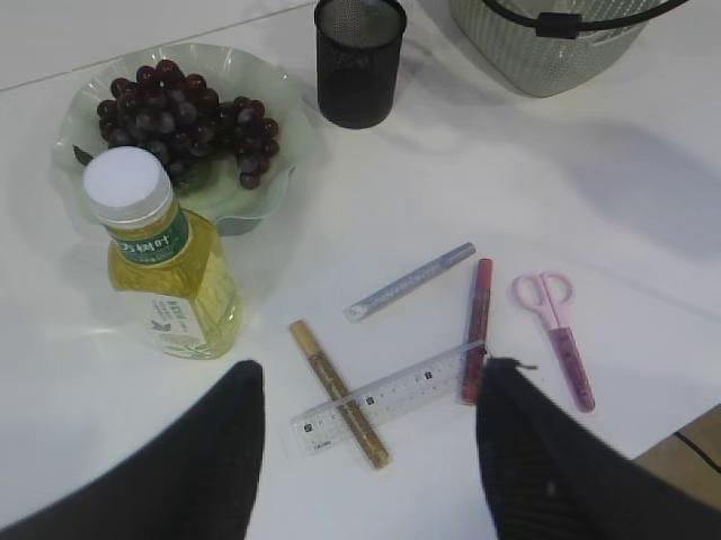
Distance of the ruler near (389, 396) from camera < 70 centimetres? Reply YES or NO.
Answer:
YES
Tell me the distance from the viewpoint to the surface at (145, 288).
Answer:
32.9 centimetres
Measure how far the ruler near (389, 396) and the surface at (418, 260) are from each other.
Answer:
12.5 centimetres
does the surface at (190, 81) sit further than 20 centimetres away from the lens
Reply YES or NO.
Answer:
YES
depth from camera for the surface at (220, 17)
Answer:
63.5 centimetres
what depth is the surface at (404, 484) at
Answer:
40.6 centimetres
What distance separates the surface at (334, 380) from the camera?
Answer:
43.4 centimetres
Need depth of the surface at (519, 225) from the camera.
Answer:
51.9 centimetres
